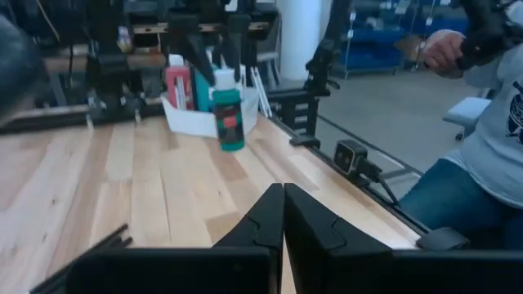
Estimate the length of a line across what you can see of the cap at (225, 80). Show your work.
Physical span ≈ 2.4 cm
Edge pixels: (225, 69), (225, 89)
Span in pixels = 89 - 69 = 20 px
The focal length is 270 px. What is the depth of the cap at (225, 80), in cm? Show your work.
Distance = focal length * physical span / span in pixels = 270 * 2.4 / 20 = 32.4 cm
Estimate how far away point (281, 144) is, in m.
0.549
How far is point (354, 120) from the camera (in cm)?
312.2
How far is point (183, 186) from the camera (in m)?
0.411
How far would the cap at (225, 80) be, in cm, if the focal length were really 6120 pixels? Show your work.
Distance = focal length * physical span / span in pixels = 6120 * 2.4 / 20 = 734.4 cm
